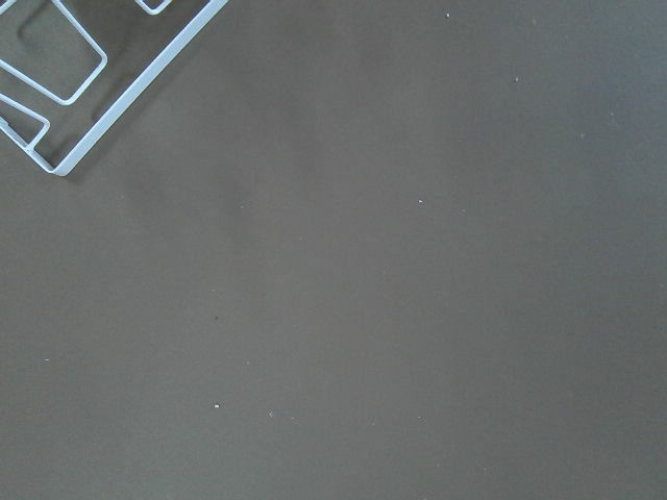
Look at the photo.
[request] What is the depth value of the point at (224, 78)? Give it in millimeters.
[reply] 341
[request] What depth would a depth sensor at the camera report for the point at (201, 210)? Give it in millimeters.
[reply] 340
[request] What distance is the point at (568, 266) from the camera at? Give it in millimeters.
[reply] 336
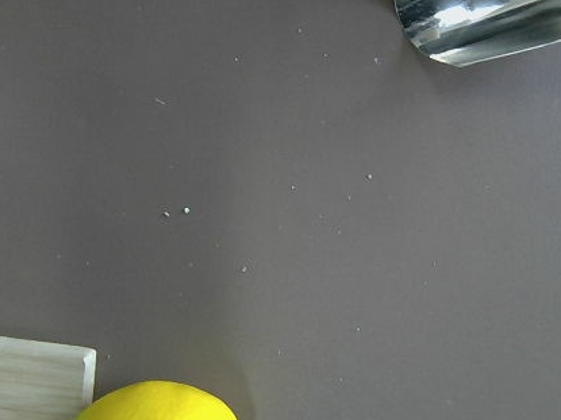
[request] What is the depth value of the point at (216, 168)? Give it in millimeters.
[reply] 348
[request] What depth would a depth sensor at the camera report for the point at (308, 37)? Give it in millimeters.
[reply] 336
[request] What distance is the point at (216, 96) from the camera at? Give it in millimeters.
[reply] 343
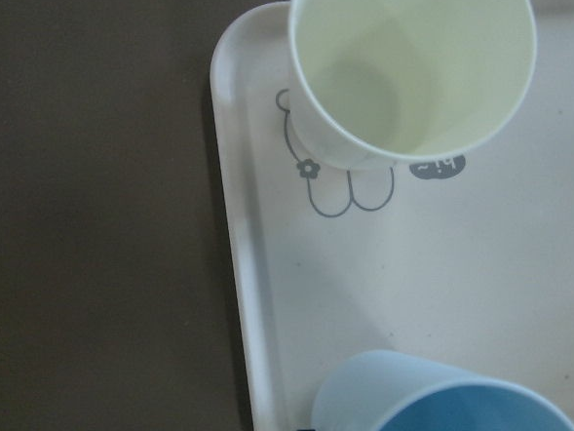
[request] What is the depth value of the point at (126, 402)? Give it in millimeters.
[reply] 200
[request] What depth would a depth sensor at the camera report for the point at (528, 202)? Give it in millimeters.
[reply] 225
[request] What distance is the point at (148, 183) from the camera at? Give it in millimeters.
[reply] 207
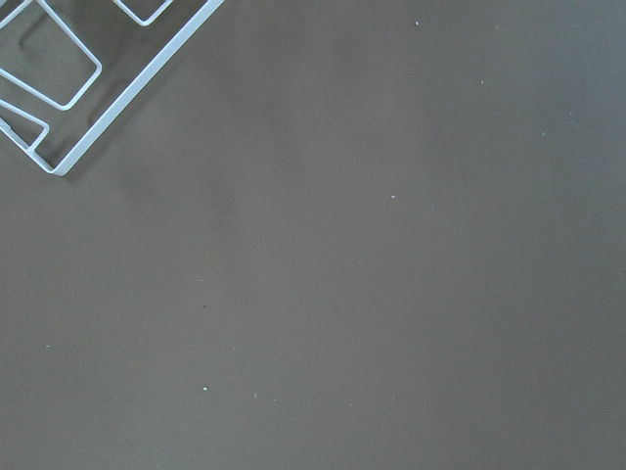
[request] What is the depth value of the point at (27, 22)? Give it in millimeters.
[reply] 349
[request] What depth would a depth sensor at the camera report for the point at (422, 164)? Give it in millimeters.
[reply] 341
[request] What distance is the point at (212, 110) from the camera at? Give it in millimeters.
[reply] 345
